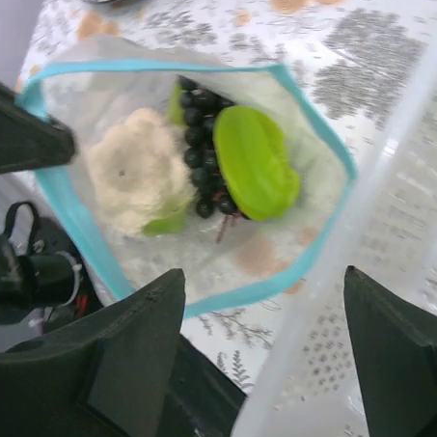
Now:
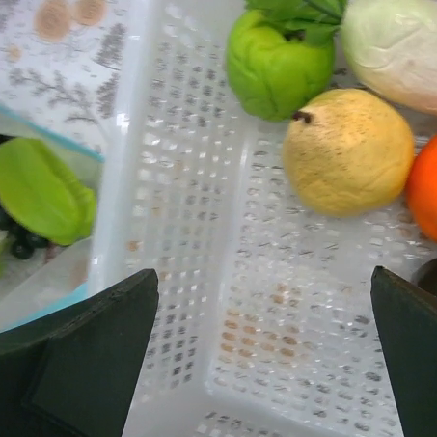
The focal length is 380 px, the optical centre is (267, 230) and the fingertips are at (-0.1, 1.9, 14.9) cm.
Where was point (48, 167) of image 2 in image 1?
[267, 141]
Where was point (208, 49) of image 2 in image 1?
out of view
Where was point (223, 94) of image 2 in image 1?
out of view
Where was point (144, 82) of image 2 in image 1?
[429, 96]
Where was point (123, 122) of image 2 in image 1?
[398, 137]
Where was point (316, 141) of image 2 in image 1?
out of view
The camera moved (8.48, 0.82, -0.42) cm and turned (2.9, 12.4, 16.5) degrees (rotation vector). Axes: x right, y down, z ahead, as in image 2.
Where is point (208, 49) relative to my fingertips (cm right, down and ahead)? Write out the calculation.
Same point in image 1: out of view, so can't triangulate
Depth by eye ~ 24.5 cm
Right of the camera = (x - centre x) * depth / focal length = (208 - 267) * 24.5 / 380 = -3.8 cm
Down from the camera = (y - centre y) * depth / focal length = (49 - 230) * 24.5 / 380 = -11.7 cm
From the fingertips = (right, down, depth) - fingertips = (-3.8, -11.7, 24.5) - (-0.1, 1.9, 14.9) = (-3.7, -13.6, 9.6) cm
Between the fingers? no
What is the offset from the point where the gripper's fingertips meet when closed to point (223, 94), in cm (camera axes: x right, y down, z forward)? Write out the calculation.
Same point in image 1: out of view, so can't triangulate
Depth by eye ~ 26.6 cm
Right of the camera = (x - centre x) * depth / focal length = (223 - 267) * 26.6 / 380 = -3.1 cm
Down from the camera = (y - centre y) * depth / focal length = (94 - 230) * 26.6 / 380 = -9.5 cm
From the fingertips = (right, down, depth) - fingertips = (-3.1, -9.5, 26.6) - (-0.1, 1.9, 14.9) = (-3.0, -11.4, 11.7) cm
Between the fingers? no
